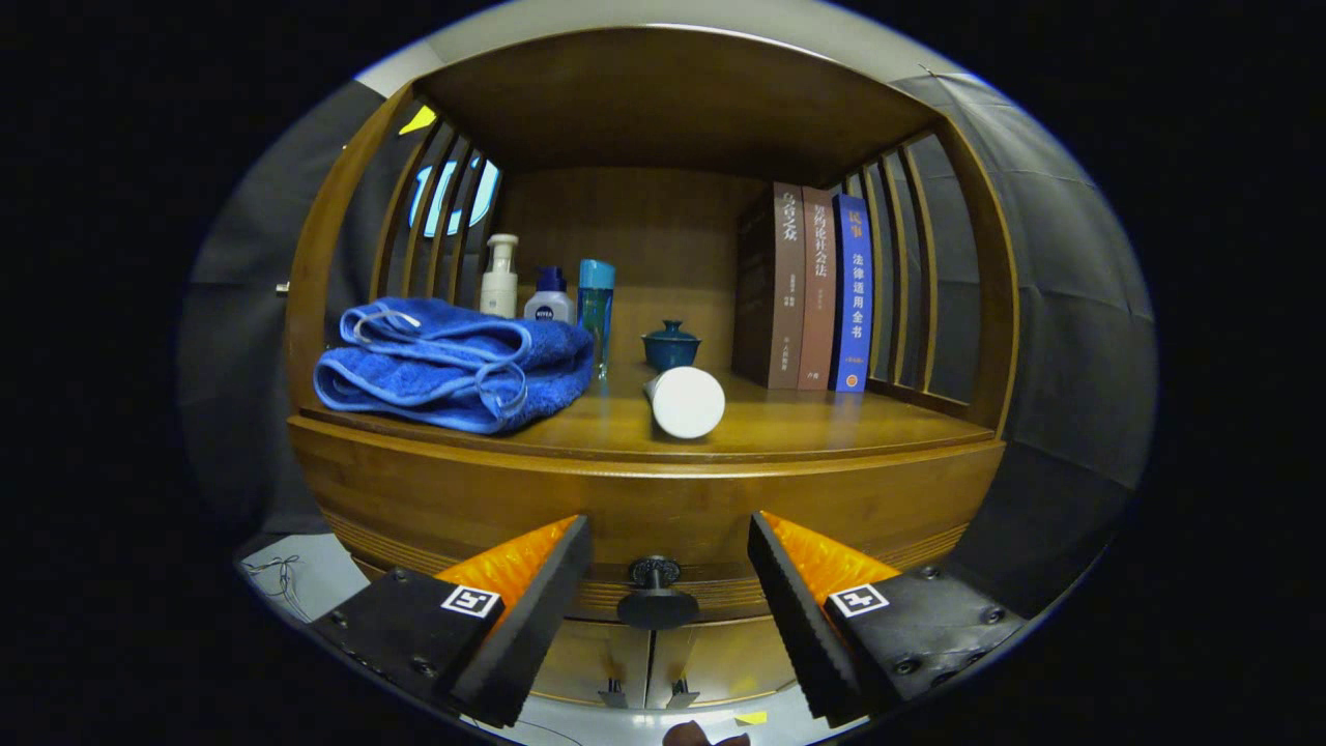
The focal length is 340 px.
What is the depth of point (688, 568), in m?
0.142
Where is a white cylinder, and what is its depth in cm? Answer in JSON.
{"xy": [686, 402], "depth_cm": 16.9}
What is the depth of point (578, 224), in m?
0.438
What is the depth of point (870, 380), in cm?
35.5
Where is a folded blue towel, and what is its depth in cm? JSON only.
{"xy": [457, 363], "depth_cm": 15.5}
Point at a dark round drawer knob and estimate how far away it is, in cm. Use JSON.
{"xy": [657, 601], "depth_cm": 10.3}
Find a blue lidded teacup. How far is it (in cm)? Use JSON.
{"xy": [671, 347], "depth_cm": 37.6}
